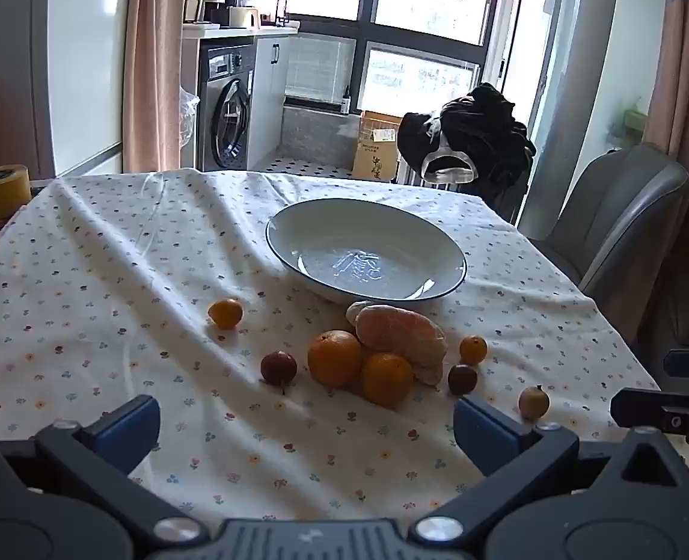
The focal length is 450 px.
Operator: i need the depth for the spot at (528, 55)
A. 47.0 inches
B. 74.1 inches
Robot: B. 74.1 inches
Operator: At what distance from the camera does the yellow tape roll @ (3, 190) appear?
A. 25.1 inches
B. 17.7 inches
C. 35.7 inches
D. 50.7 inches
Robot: B. 17.7 inches
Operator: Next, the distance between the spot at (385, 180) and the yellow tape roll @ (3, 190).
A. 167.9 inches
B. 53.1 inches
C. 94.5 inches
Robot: C. 94.5 inches
